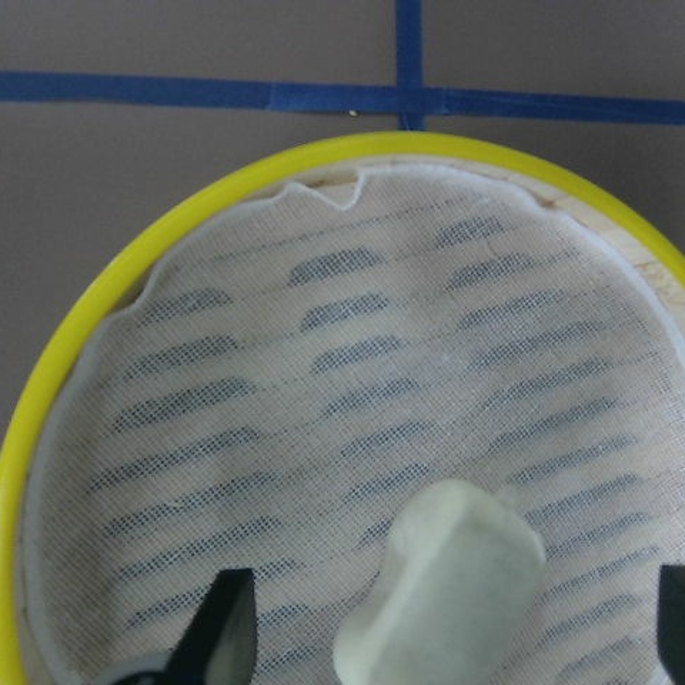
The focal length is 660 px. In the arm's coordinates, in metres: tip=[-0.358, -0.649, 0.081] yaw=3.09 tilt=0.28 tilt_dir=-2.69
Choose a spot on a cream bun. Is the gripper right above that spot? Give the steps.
Cream bun: pixel (440, 570)
Going straight down, the gripper lands at: (401, 531)
Offset right in the picture ≈ 0.011 m
Offset up in the picture ≈ -0.010 m
Picture right, in the arm's axes = (cos(yaw), sin(yaw)) = (cos(3.09), sin(3.09)) = (-0.999, 0.052)
Picture up, in the arm's axes = (-sin(yaw), cos(yaw)) = (-0.052, -0.999)
Move = offset right · picture right + offset up · picture up = 0.011 · (-0.999, 0.052) + (-0.010) · (-0.052, -0.999) = (-0.010, 0.011) m
Target = tip + move = (-0.358, -0.649) + (-0.010, 0.011) = (-0.368, -0.638) m
Distance to move = √((-0.010)² + 0.011²) = 0.015 m
Lined up (within 0.02 m)? 0.015 < 0.02, so yes
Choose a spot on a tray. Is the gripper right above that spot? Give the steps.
Tray: pixel (397, 143)
Going straight down, the gripper lands at: (401, 531)
Offset right in the picture ≈ -0.008 m
Offset up in the picture ≈ 0.114 m
Picture right, in the arm's axes = (cos(yaw), sin(yaw)) = (cos(3.09), sin(3.09)) = (-0.999, 0.052)
Picture up, in the arm's axes = (-sin(yaw), cos(yaw)) = (-0.052, -0.999)
Move = offset right · picture right + offset up · picture up = -0.008 · (-0.999, 0.052) + 0.114 · (-0.052, -0.999) = (0.002, -0.114) m
Target = tip + move = (-0.358, -0.649) + (0.002, -0.114) = (-0.356, -0.763) m
Distance to move = √(0.002² + (-0.114)²) = 0.114 m
Lined up (within 0.02 m)? 0.114 ≥ 0.02, so no
